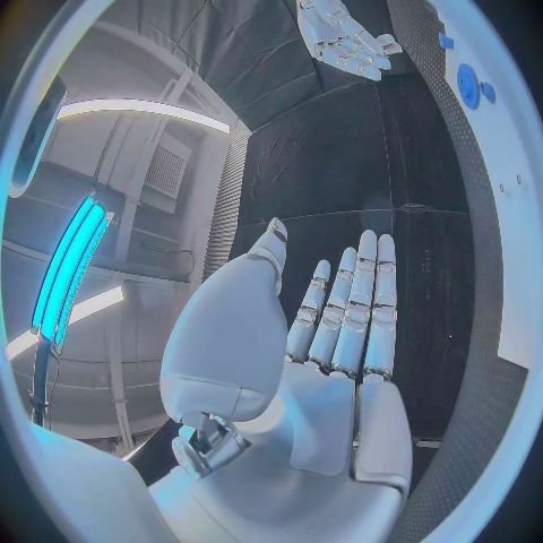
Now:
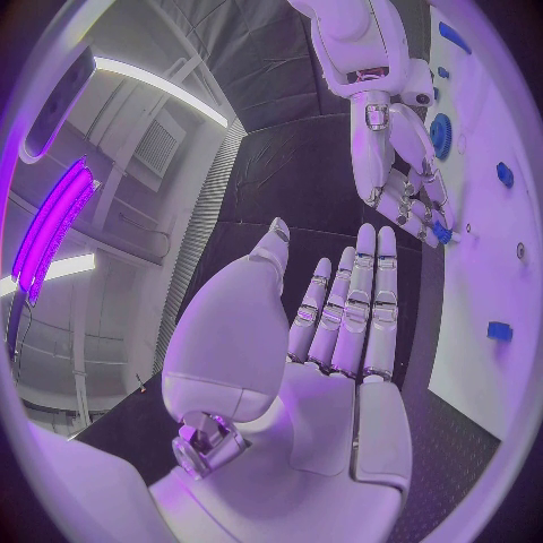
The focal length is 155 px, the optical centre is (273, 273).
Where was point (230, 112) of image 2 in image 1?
[230, 116]
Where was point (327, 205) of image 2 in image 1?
[351, 182]
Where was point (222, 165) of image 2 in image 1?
[233, 171]
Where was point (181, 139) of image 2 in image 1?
[188, 157]
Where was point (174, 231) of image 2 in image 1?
[197, 246]
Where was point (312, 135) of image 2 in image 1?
[320, 114]
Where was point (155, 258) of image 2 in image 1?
[181, 276]
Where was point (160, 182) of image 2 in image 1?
[175, 203]
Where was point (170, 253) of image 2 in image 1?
[195, 269]
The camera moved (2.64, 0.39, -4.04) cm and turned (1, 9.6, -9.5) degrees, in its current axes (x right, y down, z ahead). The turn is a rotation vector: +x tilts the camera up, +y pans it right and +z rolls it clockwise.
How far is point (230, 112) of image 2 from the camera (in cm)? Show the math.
In image 1: (230, 116)
Lens distortion: too large to triangulate
Depth by eye ≈ 140.9 cm
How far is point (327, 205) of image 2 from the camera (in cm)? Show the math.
In image 1: (351, 182)
Lens distortion: too large to triangulate
Depth by eye ≈ 66.6 cm
